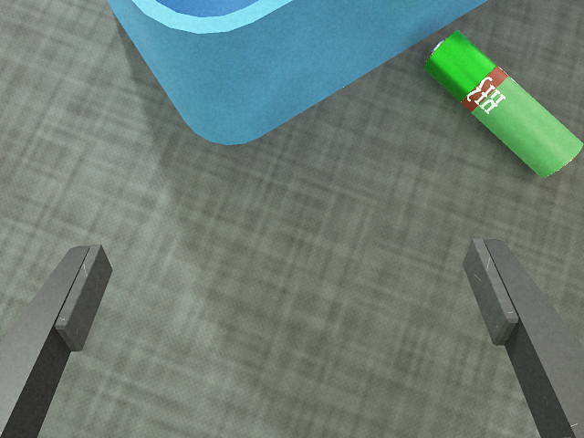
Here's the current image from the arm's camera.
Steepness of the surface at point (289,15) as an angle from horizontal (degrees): 90
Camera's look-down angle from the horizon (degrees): 79
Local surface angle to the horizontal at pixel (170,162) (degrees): 0
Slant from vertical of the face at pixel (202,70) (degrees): 0
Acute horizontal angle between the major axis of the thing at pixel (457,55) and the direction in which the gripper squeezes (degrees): 47
